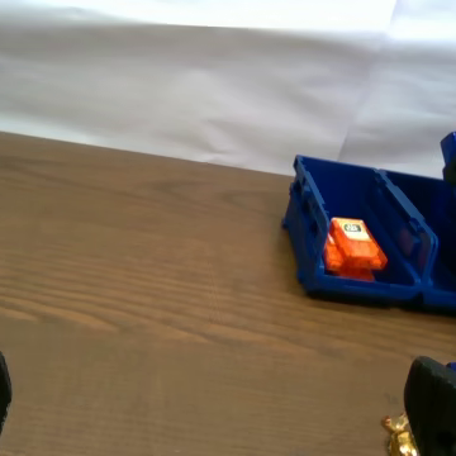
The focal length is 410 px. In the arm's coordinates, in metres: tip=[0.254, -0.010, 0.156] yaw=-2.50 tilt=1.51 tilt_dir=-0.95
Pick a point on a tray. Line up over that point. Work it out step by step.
Tray: pixel (310, 241)
Going straight down, the gripper lands: below the image
Error right in the image ≈ 0.112 m
Error up in the image ≈ 0.275 m
Image right, in the arm's axes = (cos(yaw), sin(yaw)) = (cos(-2.50), sin(-2.50)) = (-0.801, -0.598)
Image up, in the arm's axes = (-sin(yaw), cos(yaw)) = (0.598, -0.801)
Move = error right · image right + error up · image up = 0.112 · (-0.801, -0.598) + 0.275 · (0.598, -0.801) = (0.075, -0.287) m
Target = tip + move = (0.254, -0.010) + (0.075, -0.287) = (0.329, -0.297) m
Length of the move = √(0.075² + (-0.287)²) = 0.297 m
Lined up before the move (within 0.02 m)? 0.297 ≥ 0.02, so no
